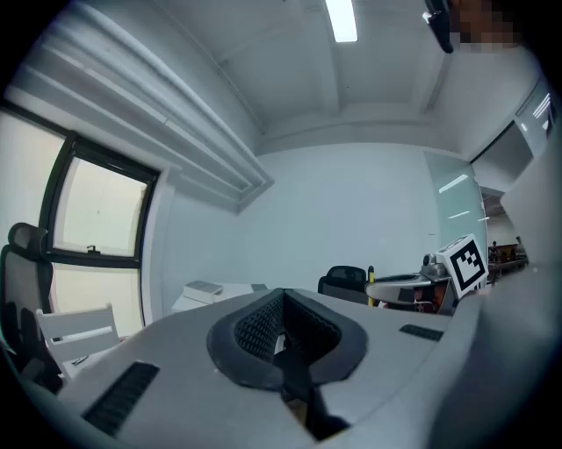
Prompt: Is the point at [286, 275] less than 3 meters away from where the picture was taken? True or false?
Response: True

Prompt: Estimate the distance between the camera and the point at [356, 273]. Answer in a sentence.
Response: In camera coordinates, the point at [356, 273] has a depth of 0.88 meters.

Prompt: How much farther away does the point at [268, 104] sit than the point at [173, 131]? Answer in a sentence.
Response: Seen from the camera, the point at [268, 104] lies further off than the point at [173, 131] by about 0.91 meters.

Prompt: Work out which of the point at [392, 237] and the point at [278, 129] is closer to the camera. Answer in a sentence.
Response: Between the point at [278, 129] and the point at [392, 237], the nearer to the camera turns out to be the point at [392, 237].

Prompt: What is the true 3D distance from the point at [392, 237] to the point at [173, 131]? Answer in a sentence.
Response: The estimated distance from the point at [173, 131] to the point at [392, 237] is 2.18 meters.

